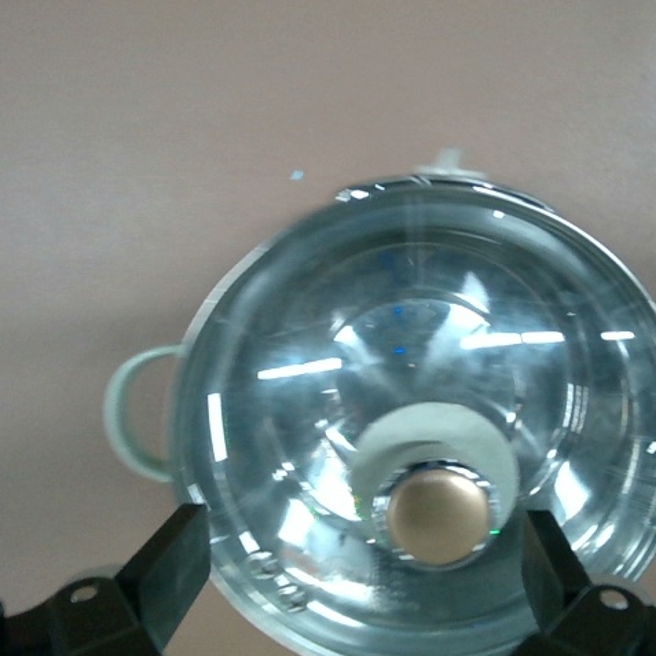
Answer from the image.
Question: how far away is the copper knob from the camera in this shot
(1) 0.32 m
(2) 0.19 m
Answer: 2

Question: Measure the width of the copper knob from the image.
(1) 0.04 m
(2) 0.02 m
Answer: 1

